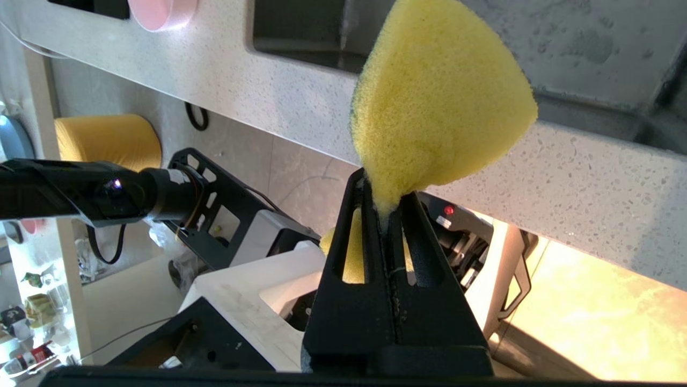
pixel (339, 188) range from camera ... 60.5 inches
depth reading for pixel (202, 83) ... 21.0 inches
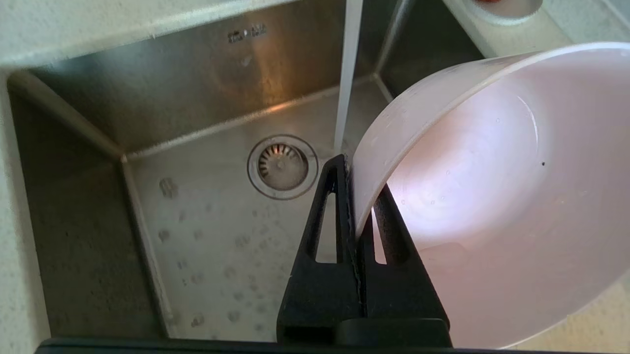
pixel (463, 156) range from camera ... 7.1 inches
depth reading for pixel (114, 139) ... 18.1 inches
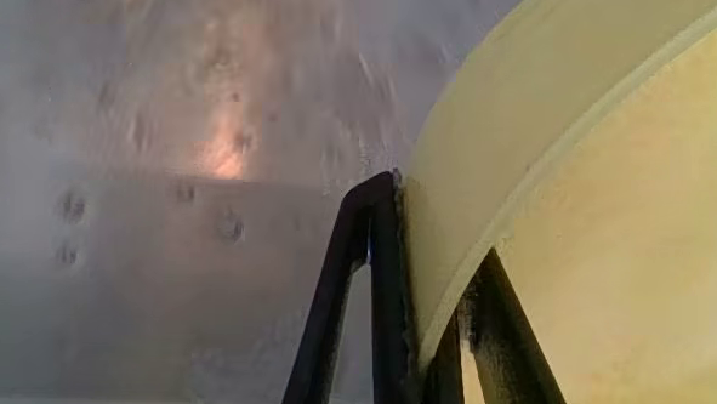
pixel (282, 152) range from camera ... 13.0 inches
depth reading for pixel (52, 205) ... 12.0 inches
